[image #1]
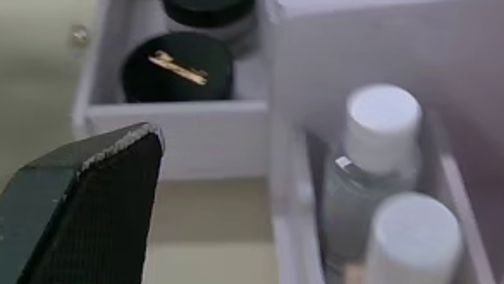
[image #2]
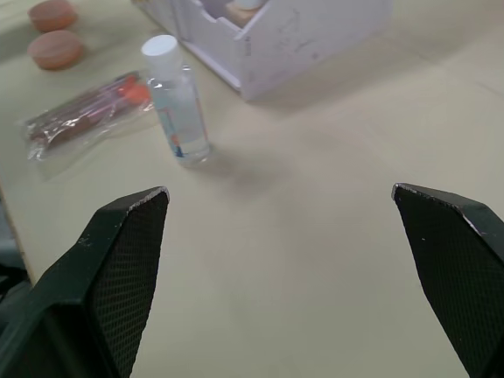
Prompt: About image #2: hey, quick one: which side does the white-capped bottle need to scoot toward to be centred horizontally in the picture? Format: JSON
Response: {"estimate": "right"}

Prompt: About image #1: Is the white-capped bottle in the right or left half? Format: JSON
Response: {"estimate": "right"}

